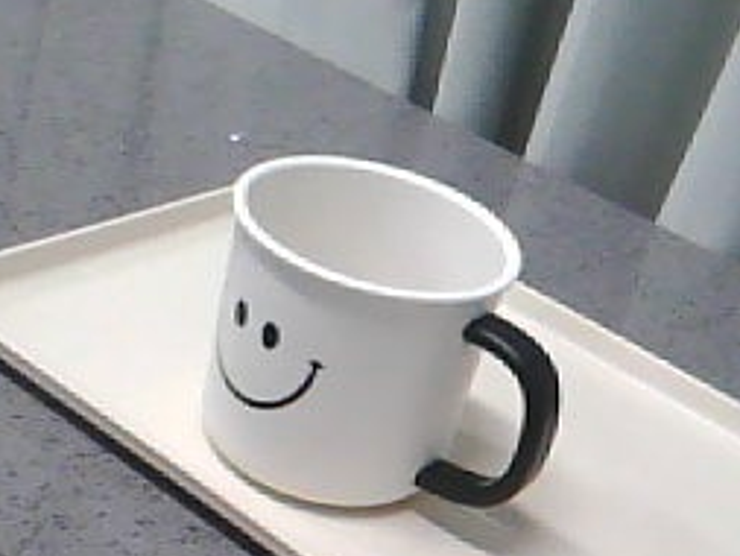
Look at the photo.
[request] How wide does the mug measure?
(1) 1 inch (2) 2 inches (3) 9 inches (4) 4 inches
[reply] (4) 4 inches
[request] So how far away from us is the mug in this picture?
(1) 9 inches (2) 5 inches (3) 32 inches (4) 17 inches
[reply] (4) 17 inches
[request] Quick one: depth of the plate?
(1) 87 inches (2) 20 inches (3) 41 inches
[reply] (2) 20 inches
